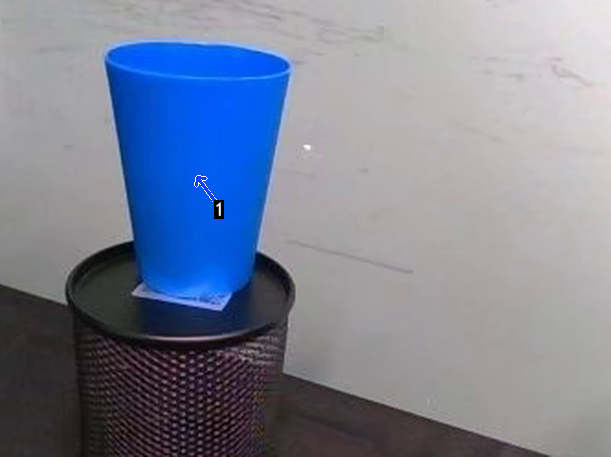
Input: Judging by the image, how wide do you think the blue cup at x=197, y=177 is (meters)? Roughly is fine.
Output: 0.05 m
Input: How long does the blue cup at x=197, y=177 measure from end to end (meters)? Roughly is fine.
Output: 0.09 m
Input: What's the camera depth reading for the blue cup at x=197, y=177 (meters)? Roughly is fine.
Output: 0.24 m
